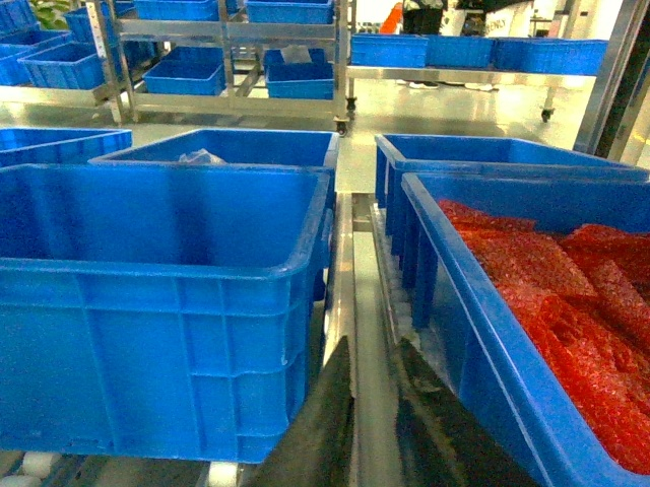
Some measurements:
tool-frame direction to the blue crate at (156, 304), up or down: Down.
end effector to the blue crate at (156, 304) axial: 0.124 m.
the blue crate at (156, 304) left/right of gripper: Left.
